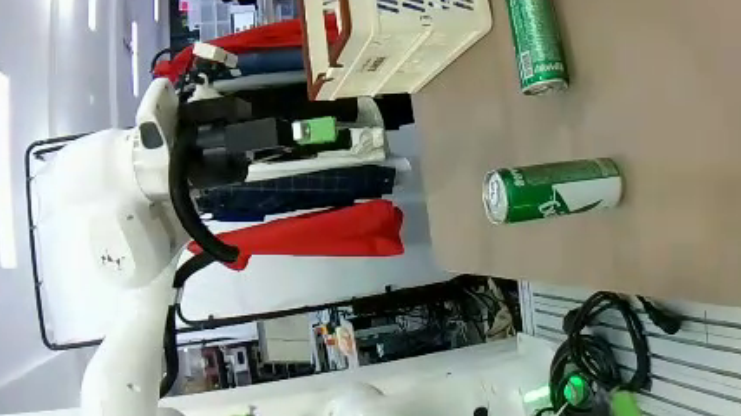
Tell me the distance from the viewpoint to the can at (563, 188).
A. 57.1 cm
B. 95.0 cm
Answer: A.
I'm curious how long the can at (563, 188) is.
A. 25.2 cm
B. 14.0 cm
C. 7.8 cm
Answer: B.
is the can at (563, 188) thinner than 2.7 cm across
A. Yes
B. No
Answer: B.
